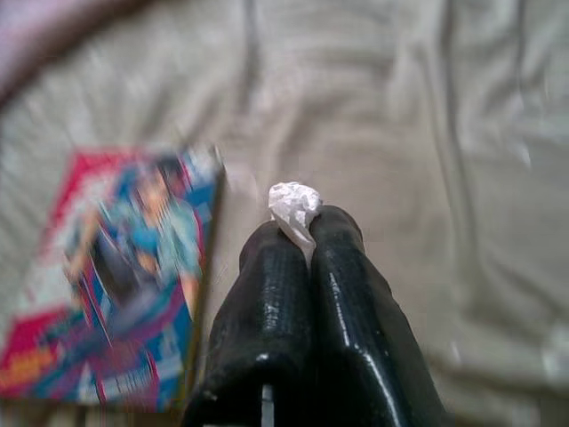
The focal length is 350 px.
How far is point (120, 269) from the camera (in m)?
0.236
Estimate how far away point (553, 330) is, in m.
0.209
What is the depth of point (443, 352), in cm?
21.1
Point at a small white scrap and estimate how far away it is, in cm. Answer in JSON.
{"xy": [295, 204], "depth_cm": 8.2}
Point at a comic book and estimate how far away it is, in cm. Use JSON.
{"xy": [101, 333], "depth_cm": 22.0}
